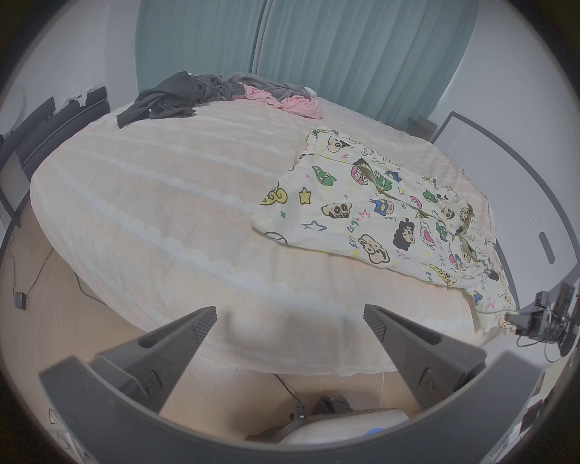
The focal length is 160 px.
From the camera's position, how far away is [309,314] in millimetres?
130

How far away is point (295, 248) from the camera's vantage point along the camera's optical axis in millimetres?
161

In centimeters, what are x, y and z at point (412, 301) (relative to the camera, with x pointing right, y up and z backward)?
(15.3, -8.7, -15.3)

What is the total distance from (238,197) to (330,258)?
12.8 cm

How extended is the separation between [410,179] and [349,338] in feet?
1.459

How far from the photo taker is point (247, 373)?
0.320ft

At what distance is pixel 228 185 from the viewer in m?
0.191

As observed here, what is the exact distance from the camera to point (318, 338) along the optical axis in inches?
4.79

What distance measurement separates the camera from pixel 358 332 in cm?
12.9

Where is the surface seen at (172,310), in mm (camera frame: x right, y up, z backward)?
(-98, -66, -105)

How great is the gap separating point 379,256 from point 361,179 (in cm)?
15.8

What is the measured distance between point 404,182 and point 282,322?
1.335 feet

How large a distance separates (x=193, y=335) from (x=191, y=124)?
1.349ft

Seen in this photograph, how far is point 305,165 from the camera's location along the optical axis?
9.16 inches

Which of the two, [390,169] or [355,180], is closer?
[355,180]

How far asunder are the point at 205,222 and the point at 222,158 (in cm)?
13.0

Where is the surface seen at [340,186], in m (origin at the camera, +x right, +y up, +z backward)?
(0.082, 0.074, -0.240)

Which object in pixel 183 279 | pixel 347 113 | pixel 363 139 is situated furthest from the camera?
pixel 347 113

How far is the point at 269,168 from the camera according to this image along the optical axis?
0.764 ft

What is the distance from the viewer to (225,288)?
126 mm

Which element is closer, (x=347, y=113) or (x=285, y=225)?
(x=285, y=225)

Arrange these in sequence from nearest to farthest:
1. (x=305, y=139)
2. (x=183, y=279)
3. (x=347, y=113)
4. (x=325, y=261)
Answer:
1. (x=183, y=279)
2. (x=325, y=261)
3. (x=305, y=139)
4. (x=347, y=113)
